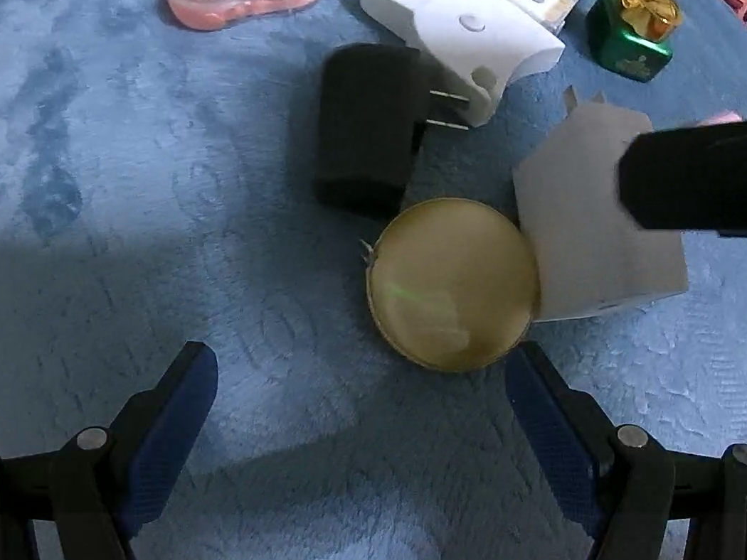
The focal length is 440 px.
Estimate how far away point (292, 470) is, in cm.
11.6
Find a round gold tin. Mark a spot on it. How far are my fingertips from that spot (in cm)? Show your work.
Where the fingertips would meet: pixel (356, 347), depth: about 13.1 cm
Round gold tin: pixel (452, 283), depth: about 11.8 cm
Forward = object depth - fingertip depth = 11.8 - 13.1 = -1.3 cm
Right of the fingertips: about 2.6 cm
Down from the fingertips: about -2.1 cm
Total distance = sqrt(forward^2 + right^2 + down^2) = sqrt((-1.3)^2 + 2.6^2 + (-2.1)^2) = 3.6 cm
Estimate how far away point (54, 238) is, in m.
0.133
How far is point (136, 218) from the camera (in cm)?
13.7
